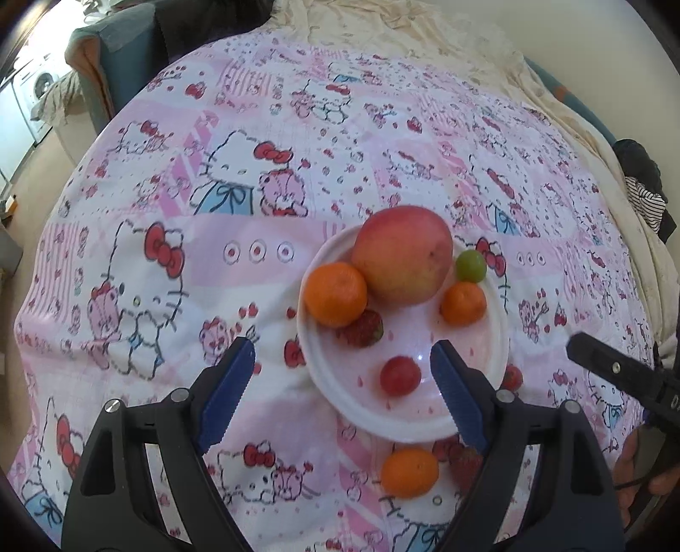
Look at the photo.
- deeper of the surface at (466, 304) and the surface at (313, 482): The surface at (466, 304)
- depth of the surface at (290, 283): 20.2 centimetres
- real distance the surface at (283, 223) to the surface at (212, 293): 8.3 centimetres
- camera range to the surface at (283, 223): 21.5 centimetres
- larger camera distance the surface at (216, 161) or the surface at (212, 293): The surface at (216, 161)
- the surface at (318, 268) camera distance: 17.7 centimetres
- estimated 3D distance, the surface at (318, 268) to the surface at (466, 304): 13.3 centimetres
